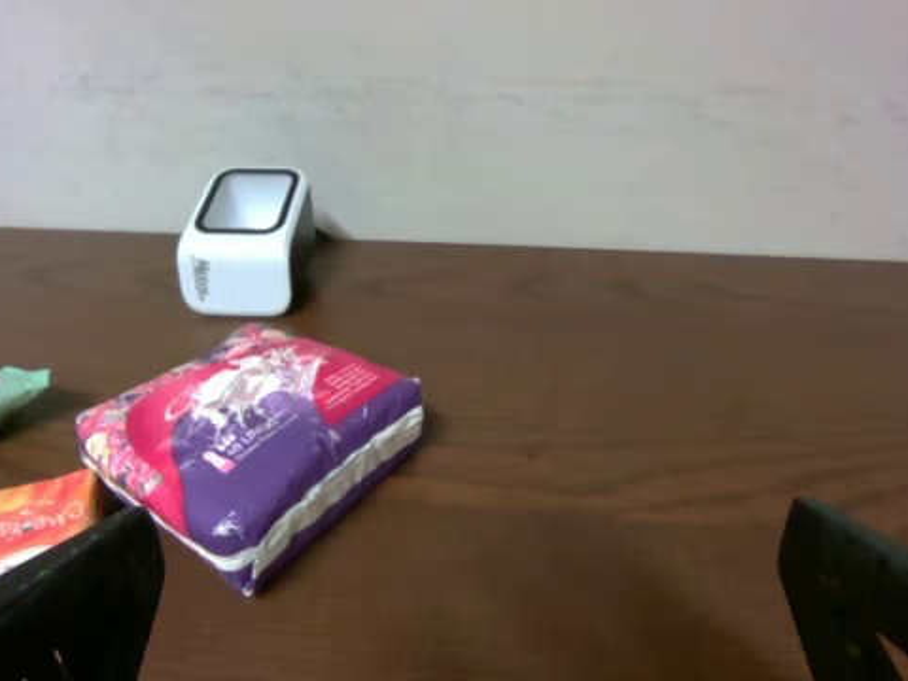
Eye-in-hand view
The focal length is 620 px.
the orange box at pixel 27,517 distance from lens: 27.1cm
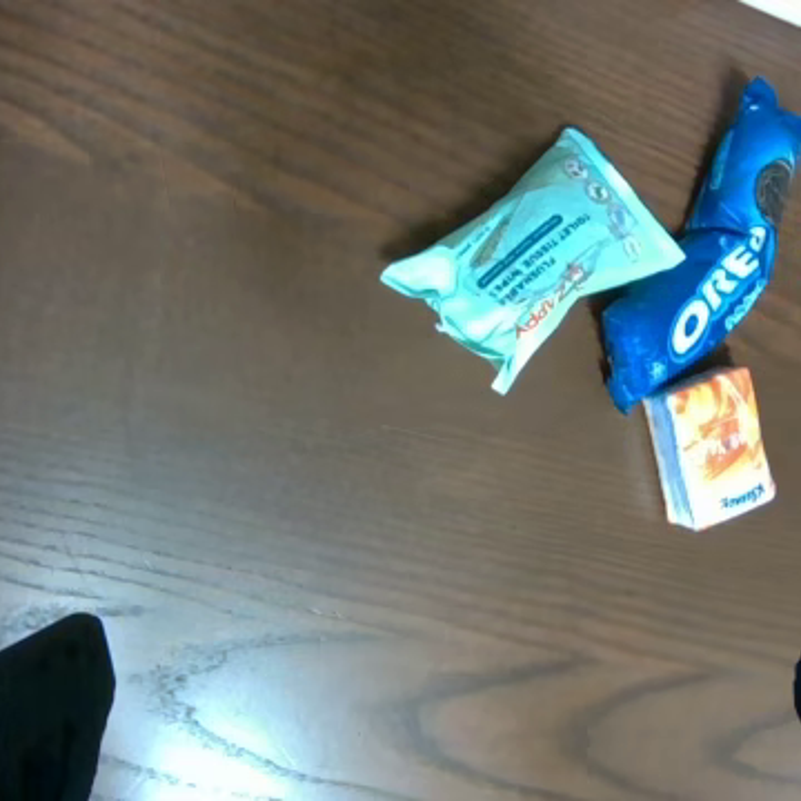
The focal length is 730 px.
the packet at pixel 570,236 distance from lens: 32.0cm
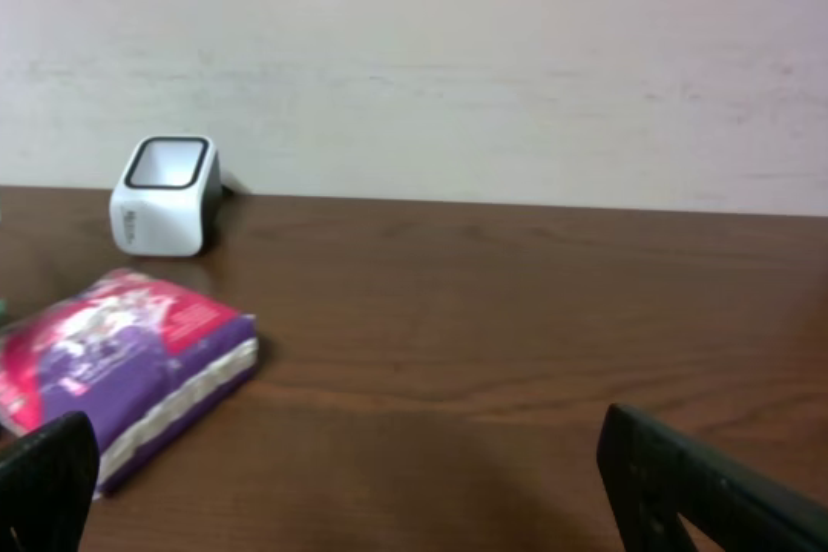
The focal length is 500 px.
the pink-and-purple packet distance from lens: 27.2cm
